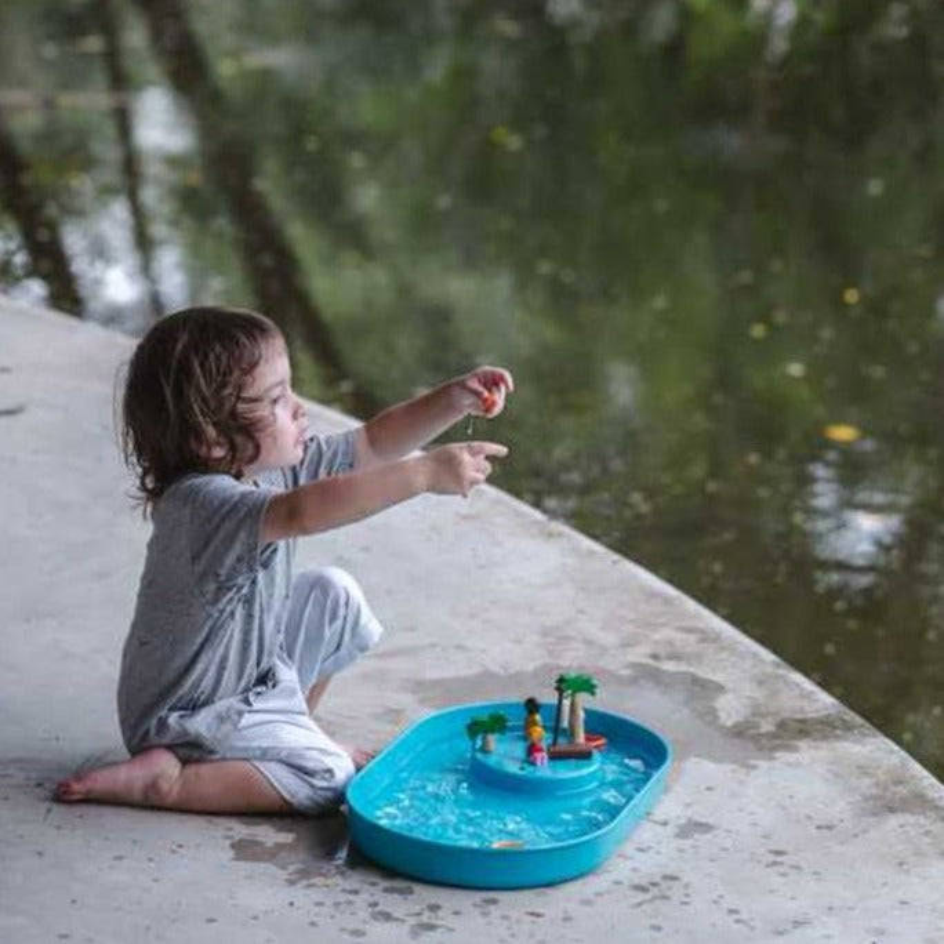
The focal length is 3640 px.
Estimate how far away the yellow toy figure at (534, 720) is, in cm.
543.3
